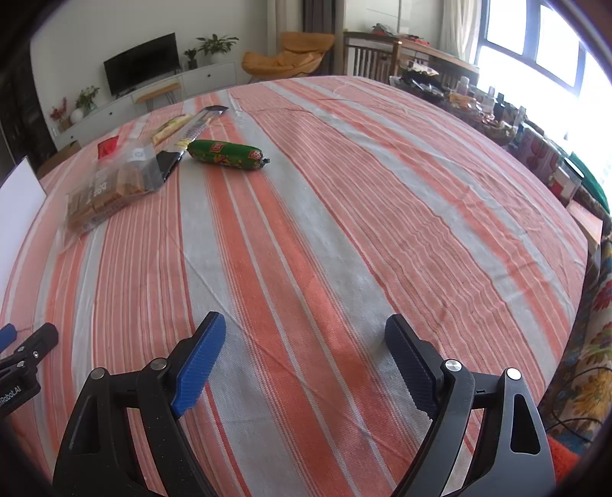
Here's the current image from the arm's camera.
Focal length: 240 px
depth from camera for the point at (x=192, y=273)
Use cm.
It's 14.1 cm away.
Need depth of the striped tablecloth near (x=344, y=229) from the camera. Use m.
It's 0.162 m away.
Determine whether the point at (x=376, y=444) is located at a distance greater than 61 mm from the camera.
yes
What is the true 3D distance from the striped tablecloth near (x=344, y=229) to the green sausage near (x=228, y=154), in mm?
I'd say 131 mm.
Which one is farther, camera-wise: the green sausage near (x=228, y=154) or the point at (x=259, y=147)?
The point at (x=259, y=147) sits farther back.
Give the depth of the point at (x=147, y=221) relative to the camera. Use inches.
That's 6.8 in.
